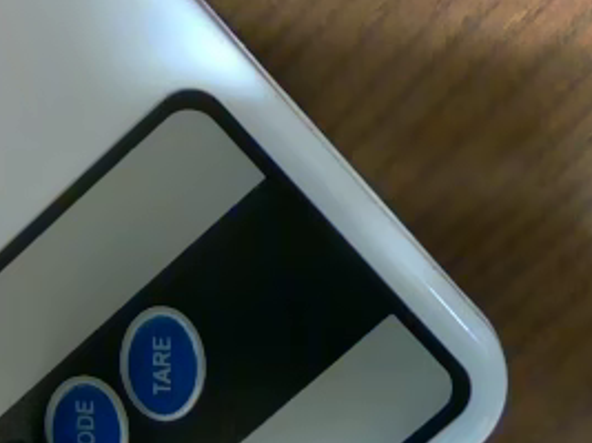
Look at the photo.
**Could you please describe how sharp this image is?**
Slightly soft and blurry

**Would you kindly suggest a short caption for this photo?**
Corner of a white digital scale

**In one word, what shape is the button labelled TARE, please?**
Oval

**What's the z-distance of the point at (562, 359) from the camera?**
It's 10.6 cm away.

**is the blue buttons located at (162, 364) closer than 4.3 cm to the camera**
No

